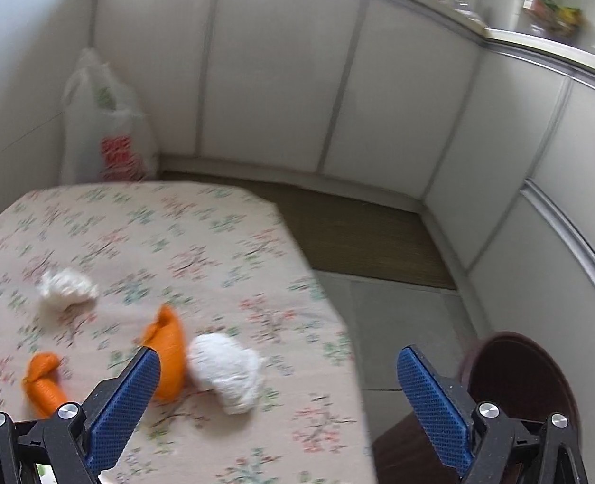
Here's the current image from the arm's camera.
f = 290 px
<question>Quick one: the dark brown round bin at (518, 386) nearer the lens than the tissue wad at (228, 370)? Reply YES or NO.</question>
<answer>NO</answer>
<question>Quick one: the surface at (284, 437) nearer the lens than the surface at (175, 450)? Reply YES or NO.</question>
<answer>NO</answer>
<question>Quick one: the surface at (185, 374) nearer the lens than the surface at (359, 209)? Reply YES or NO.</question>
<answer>YES</answer>
